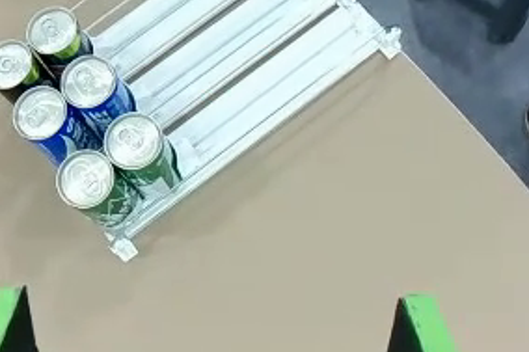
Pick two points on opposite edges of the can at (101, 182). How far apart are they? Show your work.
True size ≈ 4.7 cm
Opposite edges: (77, 207), (115, 169)
Size in the image = √((115 − 77)² + (207 − 169)²) = 54 px
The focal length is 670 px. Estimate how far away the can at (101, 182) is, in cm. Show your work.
Depth = focal length × true size / size in the image = 670 × 4.7 / 54 = 58.3 cm
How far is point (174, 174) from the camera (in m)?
0.636
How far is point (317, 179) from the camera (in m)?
0.688
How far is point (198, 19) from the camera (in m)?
0.756
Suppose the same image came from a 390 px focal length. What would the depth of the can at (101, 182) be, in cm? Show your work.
Depth = focal length × true size / size in the image = 390 × 4.7 / 54 = 33.9 cm
